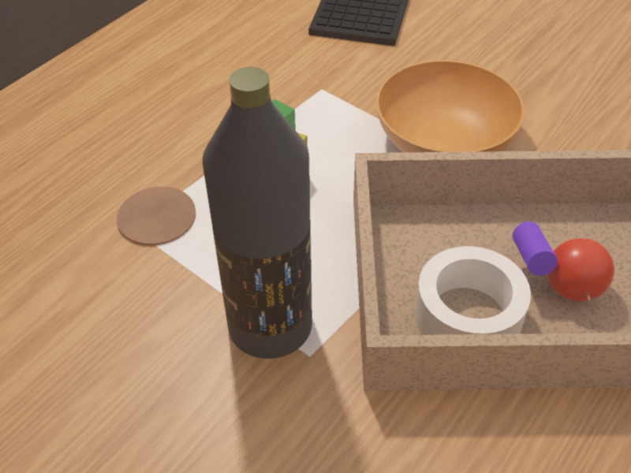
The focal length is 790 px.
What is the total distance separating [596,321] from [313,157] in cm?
39.0

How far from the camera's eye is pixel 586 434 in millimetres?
731

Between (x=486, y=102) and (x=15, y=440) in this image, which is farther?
(x=486, y=102)

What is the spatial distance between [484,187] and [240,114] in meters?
0.402

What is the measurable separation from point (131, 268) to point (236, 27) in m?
0.479

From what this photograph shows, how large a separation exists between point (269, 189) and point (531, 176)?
1.302 feet

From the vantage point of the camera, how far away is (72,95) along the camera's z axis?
107.6cm

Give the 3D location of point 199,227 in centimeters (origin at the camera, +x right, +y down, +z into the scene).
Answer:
(-13.4, -1.0, 90.9)

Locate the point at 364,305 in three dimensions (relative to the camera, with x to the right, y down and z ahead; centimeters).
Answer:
(4.6, 6.5, 73.9)

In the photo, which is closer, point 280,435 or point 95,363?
point 280,435

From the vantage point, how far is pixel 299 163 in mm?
628

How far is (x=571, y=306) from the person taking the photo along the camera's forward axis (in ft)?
2.709

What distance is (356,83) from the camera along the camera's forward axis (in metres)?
1.089

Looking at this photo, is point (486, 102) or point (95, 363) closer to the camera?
point (95, 363)

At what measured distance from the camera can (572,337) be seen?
0.713 m

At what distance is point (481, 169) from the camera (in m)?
0.885

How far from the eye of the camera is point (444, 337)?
2.341 ft
